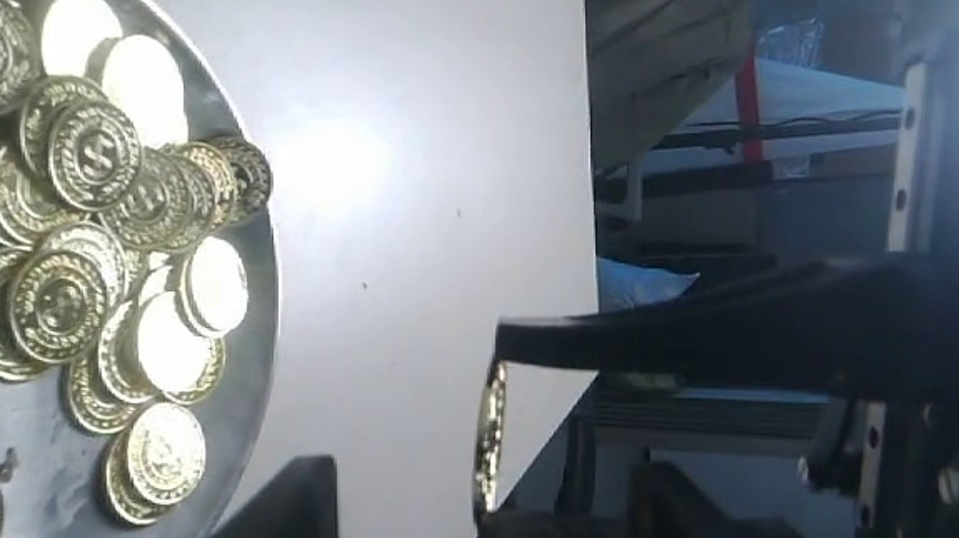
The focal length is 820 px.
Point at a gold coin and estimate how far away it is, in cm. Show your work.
Location: (165, 438)
Edge pixels: (166, 403), (166, 505)
Apparent span = 505 - 403 = 102 px
True span ≈ 3.5 cm
Depth = focal length × true span / apparent span = 820 × 3.5 / 102 = 28.1 cm
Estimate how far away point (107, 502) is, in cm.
27.1
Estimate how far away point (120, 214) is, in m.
0.269
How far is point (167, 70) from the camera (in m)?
0.282
